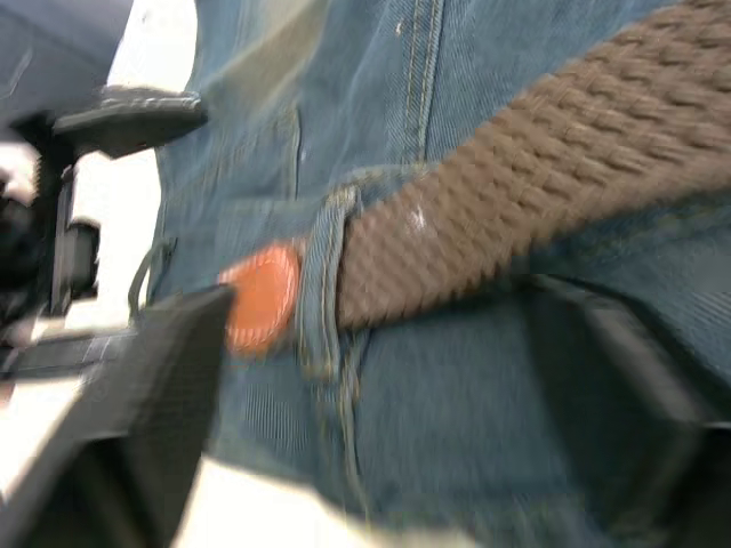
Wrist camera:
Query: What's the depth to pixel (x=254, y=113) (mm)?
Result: 244 millimeters
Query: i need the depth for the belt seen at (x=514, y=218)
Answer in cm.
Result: 9.0 centimeters
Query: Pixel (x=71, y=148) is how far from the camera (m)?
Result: 0.179 meters
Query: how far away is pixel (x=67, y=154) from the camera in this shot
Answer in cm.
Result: 17.9 centimeters
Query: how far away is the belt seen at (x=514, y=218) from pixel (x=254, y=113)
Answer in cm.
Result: 19.2 centimeters
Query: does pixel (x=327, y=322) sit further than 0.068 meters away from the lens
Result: yes
